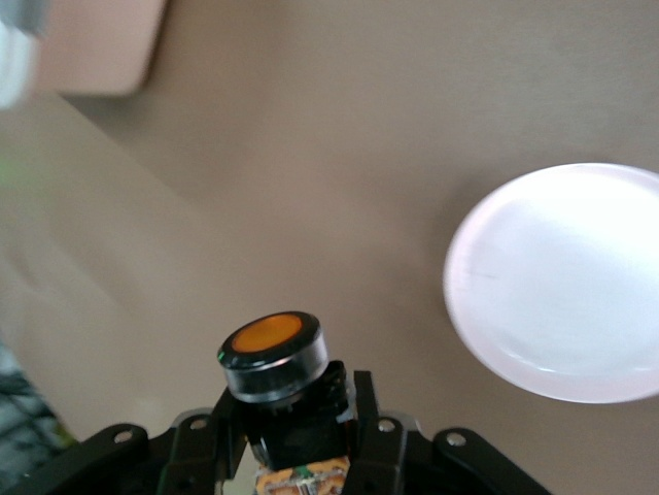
### Find the depth of the switch near <275, 362>.
12 centimeters

### Find the depth of the pink plate near <561, 279>.
31 centimeters

### Find the depth of point <312, 266>.
41 centimeters

### Find the depth of point <434, 432>.
39 centimeters

### Find the depth of point <45, 31>.
34 centimeters

### Find the depth of point <108, 465>.
10 centimeters

### Need the closer of point <589, 450> and point <615, 174> to the camera.
point <615, 174>

